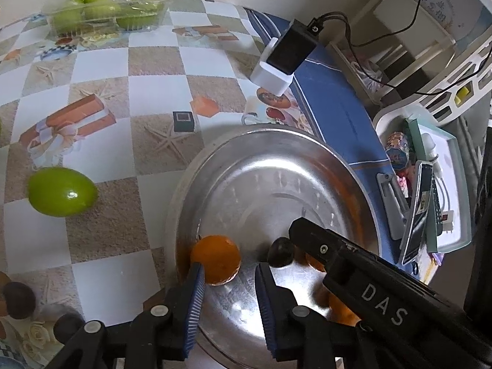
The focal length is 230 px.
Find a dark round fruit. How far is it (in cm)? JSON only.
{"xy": [281, 252], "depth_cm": 18.1}
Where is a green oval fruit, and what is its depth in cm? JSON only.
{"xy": [57, 191], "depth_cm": 12.1}
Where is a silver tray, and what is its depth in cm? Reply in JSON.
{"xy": [258, 178], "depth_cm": 21.5}
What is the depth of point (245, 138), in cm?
18.8
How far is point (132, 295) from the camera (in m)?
0.150
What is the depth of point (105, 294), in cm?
14.3
